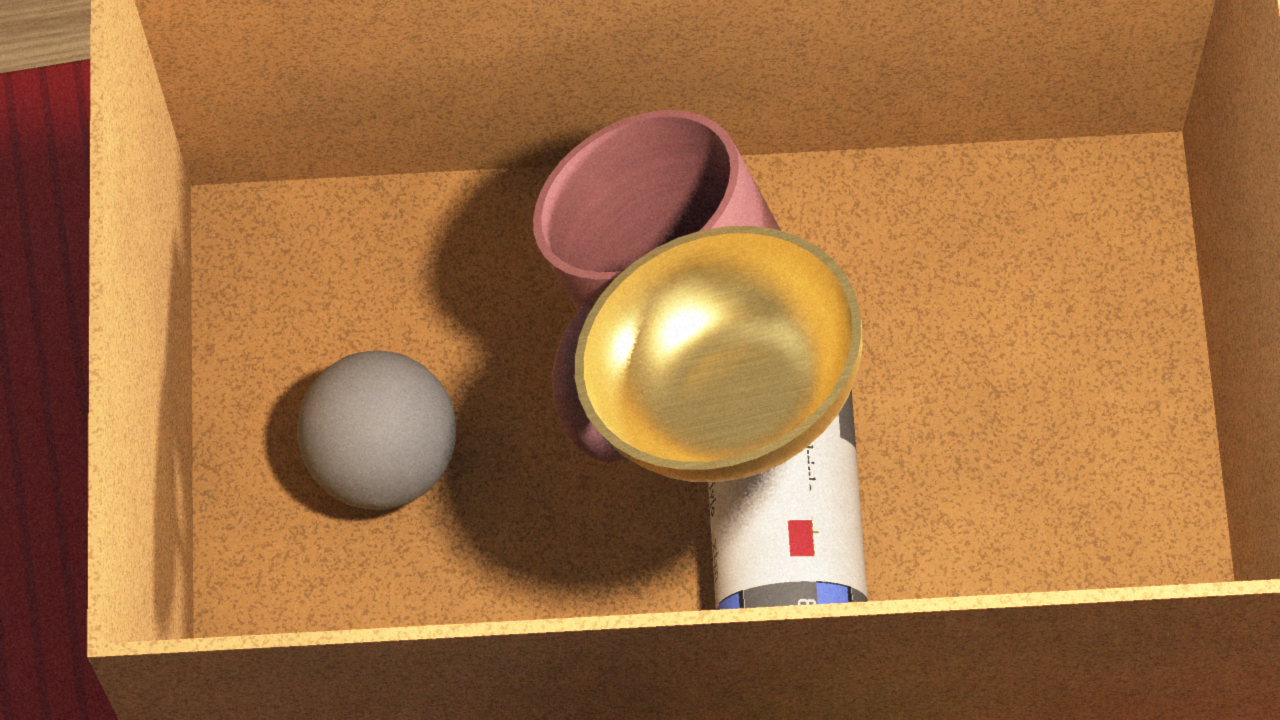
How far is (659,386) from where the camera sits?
48.92 inches

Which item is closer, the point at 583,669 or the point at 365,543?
the point at 583,669

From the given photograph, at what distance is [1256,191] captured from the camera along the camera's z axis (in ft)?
4.170

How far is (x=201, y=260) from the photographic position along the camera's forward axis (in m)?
1.421

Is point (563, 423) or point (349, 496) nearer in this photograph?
point (563, 423)

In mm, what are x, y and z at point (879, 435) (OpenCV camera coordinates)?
(87, 27, 1389)

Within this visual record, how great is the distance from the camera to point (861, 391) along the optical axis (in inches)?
54.95

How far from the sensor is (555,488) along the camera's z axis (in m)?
1.384

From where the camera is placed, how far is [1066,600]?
44.69 inches

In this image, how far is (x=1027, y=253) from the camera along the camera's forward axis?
1.415m

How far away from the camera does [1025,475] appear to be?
138.2cm

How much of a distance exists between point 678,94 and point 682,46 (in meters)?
0.038

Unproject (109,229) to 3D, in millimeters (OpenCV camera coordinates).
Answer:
(-167, -41, 1203)

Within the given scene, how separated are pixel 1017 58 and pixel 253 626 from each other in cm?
34.0

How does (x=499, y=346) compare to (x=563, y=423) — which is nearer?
(x=563, y=423)

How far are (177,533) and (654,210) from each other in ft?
0.659

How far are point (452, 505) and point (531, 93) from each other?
0.151m
